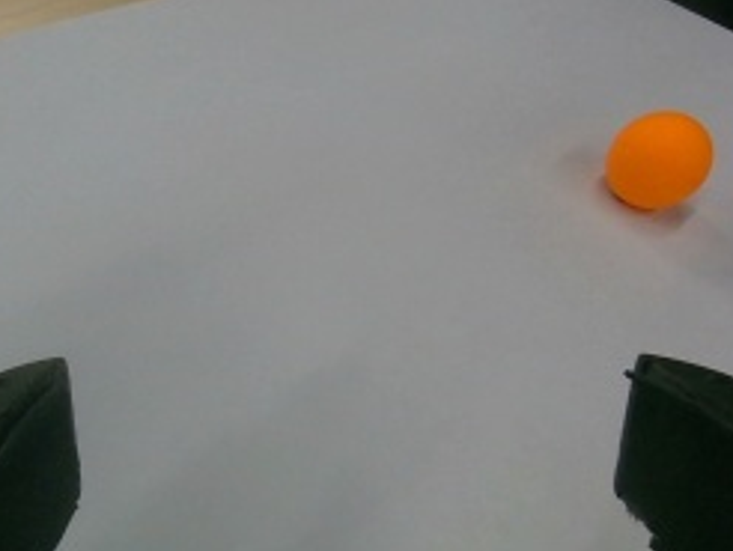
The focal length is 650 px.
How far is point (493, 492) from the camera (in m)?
0.194
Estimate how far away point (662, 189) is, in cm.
26.4
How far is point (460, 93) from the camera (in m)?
0.324
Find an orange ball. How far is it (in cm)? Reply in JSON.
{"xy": [662, 147], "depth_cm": 25.9}
